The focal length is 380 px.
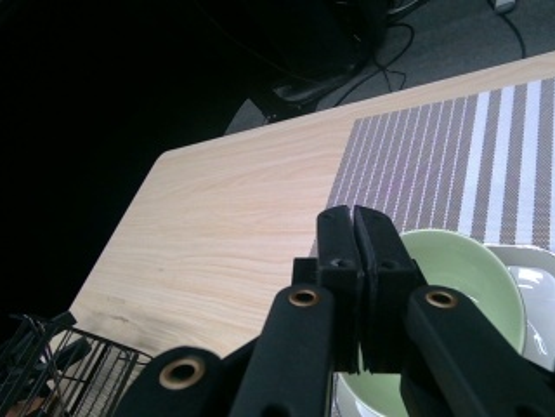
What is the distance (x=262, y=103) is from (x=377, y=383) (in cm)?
165.0

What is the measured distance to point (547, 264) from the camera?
0.24 meters

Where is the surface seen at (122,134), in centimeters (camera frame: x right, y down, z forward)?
(-55.4, -26.5, 140.6)

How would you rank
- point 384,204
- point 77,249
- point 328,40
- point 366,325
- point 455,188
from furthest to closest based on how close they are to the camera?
point 328,40 > point 77,249 > point 384,204 > point 455,188 > point 366,325

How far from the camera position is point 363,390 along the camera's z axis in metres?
0.23

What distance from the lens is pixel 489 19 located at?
139.8cm

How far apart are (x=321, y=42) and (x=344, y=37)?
98mm

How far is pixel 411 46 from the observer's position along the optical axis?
5.297 feet

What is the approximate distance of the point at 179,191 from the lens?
68.1 cm

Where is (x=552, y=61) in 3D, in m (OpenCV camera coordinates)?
(0.265, -0.142, 0.339)

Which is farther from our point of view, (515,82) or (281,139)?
(281,139)

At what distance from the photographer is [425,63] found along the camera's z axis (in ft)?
4.90

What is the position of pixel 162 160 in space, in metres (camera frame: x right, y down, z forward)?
(-0.239, -0.100, 0.812)

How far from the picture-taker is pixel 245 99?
6.142 feet

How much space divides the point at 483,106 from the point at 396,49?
148.5 cm

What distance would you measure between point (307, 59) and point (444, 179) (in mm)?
1449

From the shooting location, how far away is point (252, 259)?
1.507 ft

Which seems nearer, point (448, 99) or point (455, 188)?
point (455, 188)

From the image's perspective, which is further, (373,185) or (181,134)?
(181,134)

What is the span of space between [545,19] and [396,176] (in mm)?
1329

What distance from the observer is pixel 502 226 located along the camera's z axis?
288mm

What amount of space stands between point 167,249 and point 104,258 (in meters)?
0.20

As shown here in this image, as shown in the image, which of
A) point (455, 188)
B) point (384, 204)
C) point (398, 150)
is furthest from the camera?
point (398, 150)
